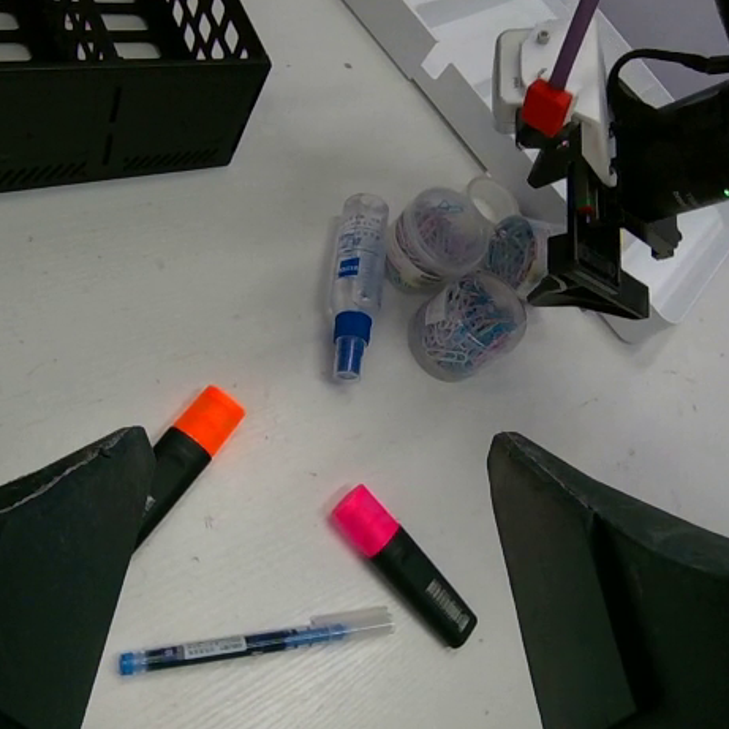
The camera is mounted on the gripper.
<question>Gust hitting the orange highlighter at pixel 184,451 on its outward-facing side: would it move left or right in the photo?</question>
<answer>Right.</answer>
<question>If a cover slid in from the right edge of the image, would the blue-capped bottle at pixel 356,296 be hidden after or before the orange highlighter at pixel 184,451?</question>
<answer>Before.</answer>
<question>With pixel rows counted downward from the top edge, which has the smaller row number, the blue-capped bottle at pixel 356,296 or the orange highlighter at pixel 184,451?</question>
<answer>The blue-capped bottle.</answer>
